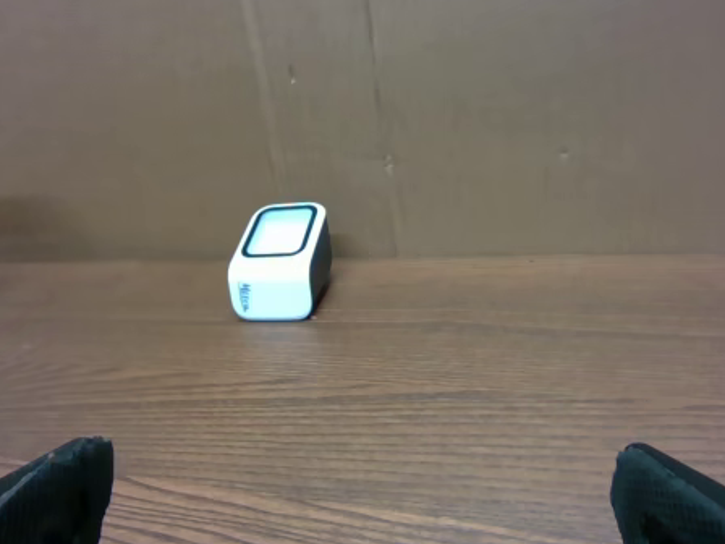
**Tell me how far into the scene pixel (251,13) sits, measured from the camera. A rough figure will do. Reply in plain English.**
Pixel (251,13) appears at a camera distance of 23in.

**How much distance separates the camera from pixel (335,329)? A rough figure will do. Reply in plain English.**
The z-distance from the camera to pixel (335,329) is 20in.

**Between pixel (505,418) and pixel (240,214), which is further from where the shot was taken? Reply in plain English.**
Of pixel (240,214) and pixel (505,418), the more remote from the camera is pixel (240,214).

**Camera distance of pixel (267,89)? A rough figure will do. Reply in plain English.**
From the lens, pixel (267,89) is about 24in away.

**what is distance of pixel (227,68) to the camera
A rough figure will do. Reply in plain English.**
Pixel (227,68) lies at roughly 24in from the camera.

